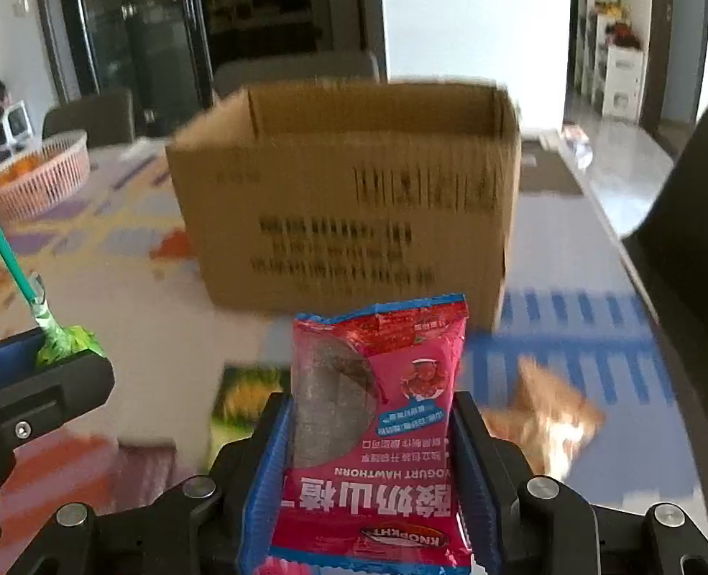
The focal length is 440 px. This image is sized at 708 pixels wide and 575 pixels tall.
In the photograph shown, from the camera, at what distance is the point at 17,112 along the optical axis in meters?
1.626

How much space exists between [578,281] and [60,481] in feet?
1.452

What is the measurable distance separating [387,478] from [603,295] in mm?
317

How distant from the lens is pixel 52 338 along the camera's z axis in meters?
0.117

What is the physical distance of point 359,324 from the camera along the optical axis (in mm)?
125

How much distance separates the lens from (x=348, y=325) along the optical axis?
0.126 m

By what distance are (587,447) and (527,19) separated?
53.24 inches

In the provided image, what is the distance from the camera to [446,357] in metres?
0.112

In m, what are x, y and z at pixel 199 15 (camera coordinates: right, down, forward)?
(-0.611, -1.054, 1.416)

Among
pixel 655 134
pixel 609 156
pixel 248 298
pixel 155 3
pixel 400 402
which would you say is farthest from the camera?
pixel 655 134

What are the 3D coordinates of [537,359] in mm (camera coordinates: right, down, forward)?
(129, 51, 292)

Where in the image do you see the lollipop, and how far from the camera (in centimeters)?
[65, 343], 11.7 centimeters

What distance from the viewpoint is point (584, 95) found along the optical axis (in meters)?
3.398

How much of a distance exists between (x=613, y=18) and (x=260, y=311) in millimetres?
3840

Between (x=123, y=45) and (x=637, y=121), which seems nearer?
(x=123, y=45)

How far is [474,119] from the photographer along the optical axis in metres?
0.347

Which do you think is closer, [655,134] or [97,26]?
[97,26]

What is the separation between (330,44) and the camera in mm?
1548

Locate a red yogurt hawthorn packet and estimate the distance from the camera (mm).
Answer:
(378, 436), 102 mm
